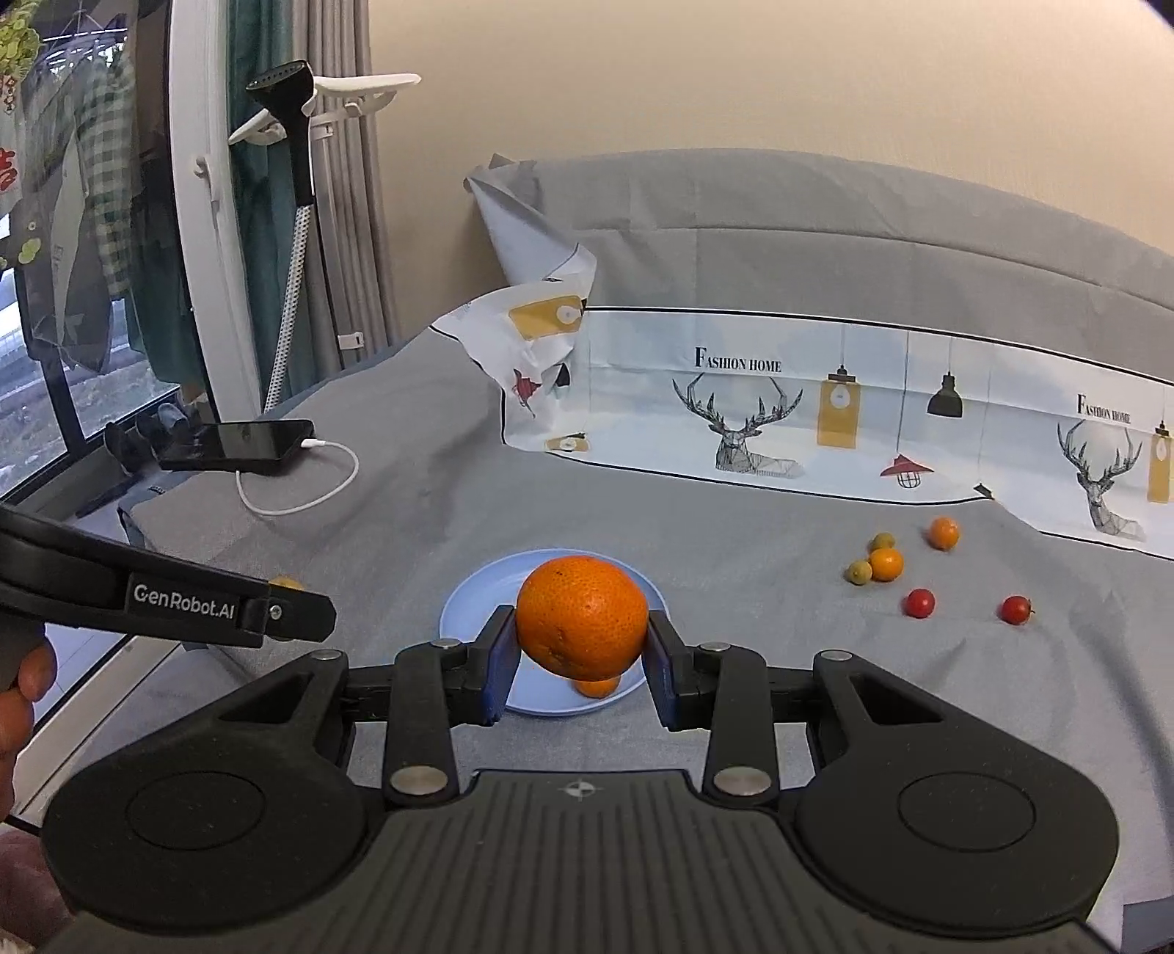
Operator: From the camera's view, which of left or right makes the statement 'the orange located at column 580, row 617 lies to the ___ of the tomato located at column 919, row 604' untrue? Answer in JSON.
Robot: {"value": "right"}
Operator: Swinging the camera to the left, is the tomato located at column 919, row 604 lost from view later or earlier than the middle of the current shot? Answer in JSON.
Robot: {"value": "earlier"}
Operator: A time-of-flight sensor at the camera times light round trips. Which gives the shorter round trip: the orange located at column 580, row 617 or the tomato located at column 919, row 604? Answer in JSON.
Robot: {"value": "the orange"}
